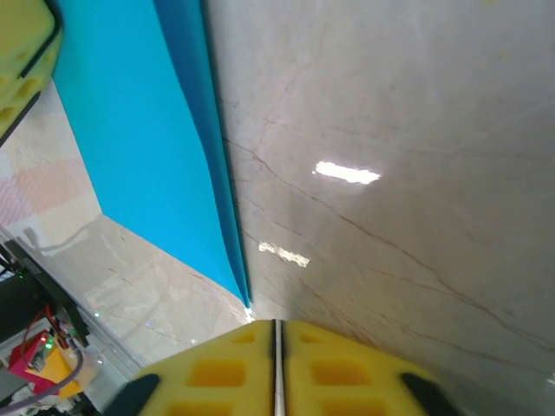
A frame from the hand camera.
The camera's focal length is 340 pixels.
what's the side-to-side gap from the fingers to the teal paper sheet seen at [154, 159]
3.8 centimetres to the left
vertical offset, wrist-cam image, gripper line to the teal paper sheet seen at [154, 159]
4.0 centimetres up
